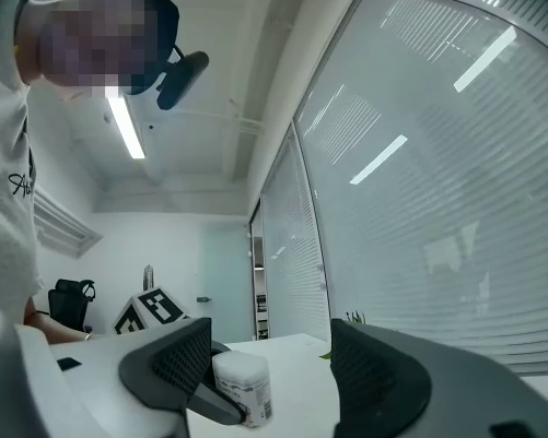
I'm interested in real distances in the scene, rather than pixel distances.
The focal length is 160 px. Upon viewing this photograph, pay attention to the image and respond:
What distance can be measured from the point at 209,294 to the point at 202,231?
1.050 meters

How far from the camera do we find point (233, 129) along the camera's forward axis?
2.289 meters

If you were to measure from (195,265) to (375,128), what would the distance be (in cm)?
265.5

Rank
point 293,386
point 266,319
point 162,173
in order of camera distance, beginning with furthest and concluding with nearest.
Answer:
point 162,173
point 266,319
point 293,386

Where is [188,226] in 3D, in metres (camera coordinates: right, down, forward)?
(-1.437, 0.106, 2.607)

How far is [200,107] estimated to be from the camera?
2.010 m

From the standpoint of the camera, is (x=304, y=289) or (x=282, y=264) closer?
(x=304, y=289)

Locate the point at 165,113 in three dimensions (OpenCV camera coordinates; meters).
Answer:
(-1.490, -1.539, 1.921)

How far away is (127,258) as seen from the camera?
2.076 m

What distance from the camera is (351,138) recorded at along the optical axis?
0.680 meters

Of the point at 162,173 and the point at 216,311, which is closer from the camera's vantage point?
the point at 216,311

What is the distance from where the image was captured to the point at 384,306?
457 millimetres

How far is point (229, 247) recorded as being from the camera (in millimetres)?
2655

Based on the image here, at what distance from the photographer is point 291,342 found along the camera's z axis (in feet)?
2.426

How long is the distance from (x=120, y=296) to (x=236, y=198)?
2.608 m

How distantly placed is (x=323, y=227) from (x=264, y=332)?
2.294 meters

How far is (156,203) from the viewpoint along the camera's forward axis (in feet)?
8.605
